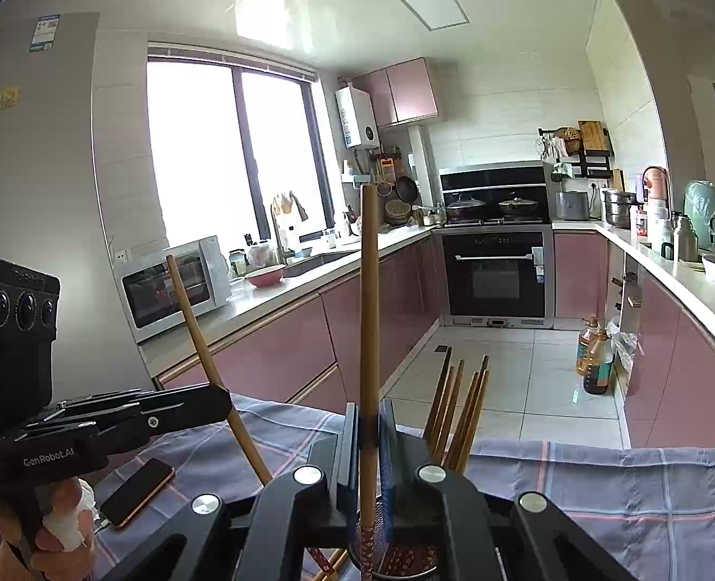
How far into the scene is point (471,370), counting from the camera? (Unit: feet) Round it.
6 feet

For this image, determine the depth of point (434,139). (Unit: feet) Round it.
9 feet

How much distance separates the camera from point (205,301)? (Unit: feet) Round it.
3 feet

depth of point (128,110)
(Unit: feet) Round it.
3 feet

